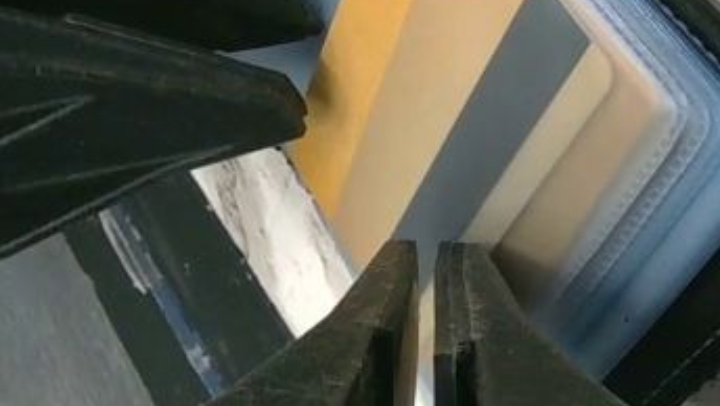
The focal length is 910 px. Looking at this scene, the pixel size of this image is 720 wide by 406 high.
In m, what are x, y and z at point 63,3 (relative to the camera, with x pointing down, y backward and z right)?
(-0.039, -0.184, -0.057)

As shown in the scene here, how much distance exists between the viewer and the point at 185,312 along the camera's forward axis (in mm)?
311

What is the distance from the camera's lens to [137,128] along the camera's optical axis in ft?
0.560

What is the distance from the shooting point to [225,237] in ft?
0.880

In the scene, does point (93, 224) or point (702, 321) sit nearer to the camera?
point (702, 321)

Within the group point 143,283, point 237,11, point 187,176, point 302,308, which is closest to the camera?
point 237,11

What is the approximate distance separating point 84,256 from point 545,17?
292mm

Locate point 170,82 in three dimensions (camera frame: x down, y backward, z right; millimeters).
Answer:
(-21, -160, -32)

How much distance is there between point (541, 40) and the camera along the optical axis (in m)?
0.126

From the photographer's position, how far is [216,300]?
287mm

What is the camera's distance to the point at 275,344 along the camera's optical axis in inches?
10.39

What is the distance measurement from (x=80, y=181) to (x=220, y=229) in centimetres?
8.7

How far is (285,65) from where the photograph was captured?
190 mm

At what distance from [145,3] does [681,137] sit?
4.43 inches

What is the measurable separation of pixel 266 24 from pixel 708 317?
4.01 inches

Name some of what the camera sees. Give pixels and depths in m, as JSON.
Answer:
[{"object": "gold card", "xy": [425, 53], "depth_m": 0.148}]

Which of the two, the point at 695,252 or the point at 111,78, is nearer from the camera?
the point at 695,252

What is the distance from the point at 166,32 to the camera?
0.616 feet
